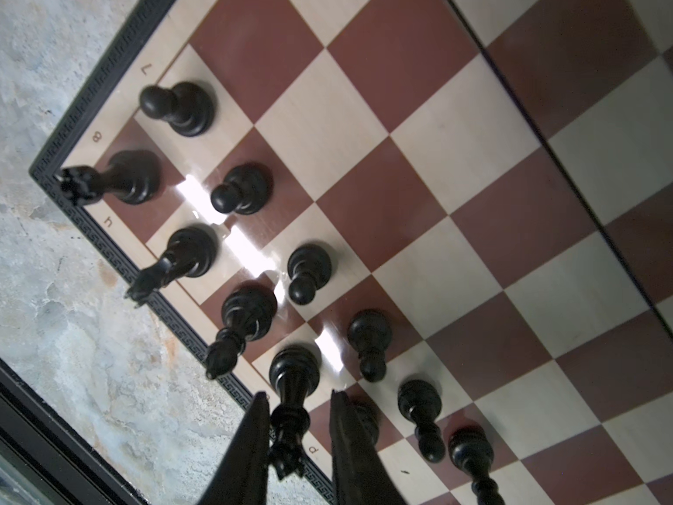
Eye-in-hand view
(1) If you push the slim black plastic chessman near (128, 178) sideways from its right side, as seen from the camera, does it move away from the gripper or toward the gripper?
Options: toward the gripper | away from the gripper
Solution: away from the gripper
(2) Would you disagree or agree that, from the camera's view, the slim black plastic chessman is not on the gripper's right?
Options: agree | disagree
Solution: agree
